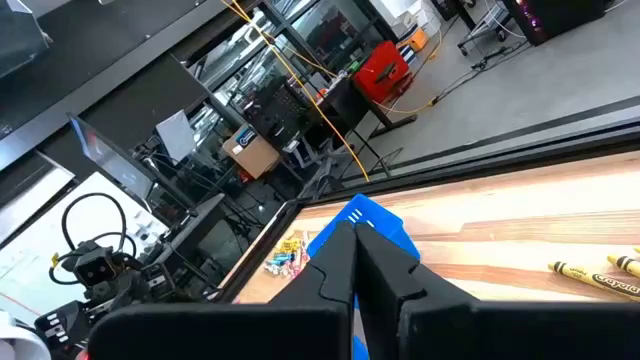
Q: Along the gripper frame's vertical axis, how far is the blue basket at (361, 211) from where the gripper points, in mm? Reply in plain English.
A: The up/down offset of the blue basket at (361, 211) from the tool axis, in the tool frame, is 157 millimetres down.
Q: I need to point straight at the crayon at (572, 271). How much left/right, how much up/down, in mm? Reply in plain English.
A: In the plane at right angles to the fingers, the tool must move to align with the crayon at (572, 271) by 168 millimetres to the right and 89 millimetres down.
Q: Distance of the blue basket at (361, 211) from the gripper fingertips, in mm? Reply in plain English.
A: Measured from the fingertips, the blue basket at (361, 211) is 373 millimetres away.
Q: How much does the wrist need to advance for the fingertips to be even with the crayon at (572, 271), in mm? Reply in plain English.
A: Measured along the approach axis, the fingertips are short of the crayon at (572, 271) by 100 millimetres.
